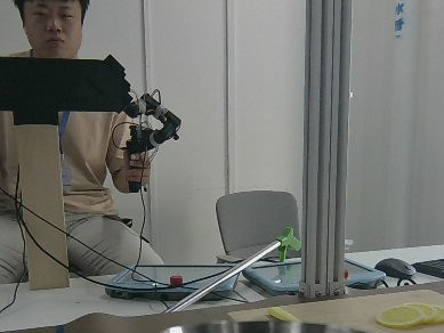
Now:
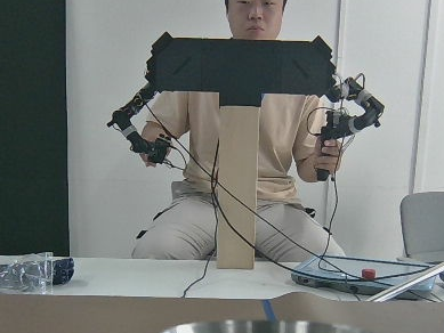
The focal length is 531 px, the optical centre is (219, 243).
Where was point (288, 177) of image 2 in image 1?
[103, 189]
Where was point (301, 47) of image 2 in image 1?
[93, 65]
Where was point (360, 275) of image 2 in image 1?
[169, 282]
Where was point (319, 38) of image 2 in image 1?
[110, 56]
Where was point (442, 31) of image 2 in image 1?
[239, 42]
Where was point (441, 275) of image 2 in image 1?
[243, 273]
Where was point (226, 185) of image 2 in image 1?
[30, 206]
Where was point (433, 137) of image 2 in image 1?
[241, 140]
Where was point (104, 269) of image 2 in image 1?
out of view
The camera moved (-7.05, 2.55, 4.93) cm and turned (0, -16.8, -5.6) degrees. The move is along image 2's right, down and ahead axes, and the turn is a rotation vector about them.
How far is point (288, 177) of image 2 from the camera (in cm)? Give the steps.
Match in image 1: (103, 189)
Lens distortion: small
Corrected for the turn = (103, 189) rotated by (0, 16.8, 5.6) degrees = (266, 187)
Shift in x = 266 - 288 = -22 px
Pixels from centre = 266 - 219 = 47 px
Depth = (focal length * move right - pixels from centre * move ahead) / shift = (531 * (-7.05) - 47 * 4.93) / (-22) = (-3743.55 - 231.71) / (-22) = -3975.26 / (-22) = 180.7 cm
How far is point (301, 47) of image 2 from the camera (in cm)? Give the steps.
Match in image 1: (93, 65)
Lens distortion: small
Corrected for the turn = (93, 65) rotated by (0, 16.8, 5.6) degrees = (268, 65)
Shift in x = 268 - 301 = -33 px
Pixels from centre = 268 - 219 = 49 px
Depth = (focal length * move right - pixels from centre * move ahead) / shift = (531 * (-7.05) - 49 * 4.93) / (-33) = (-3743.55 - 241.57) / (-33) = -3985.12 / (-33) = 120.8 cm
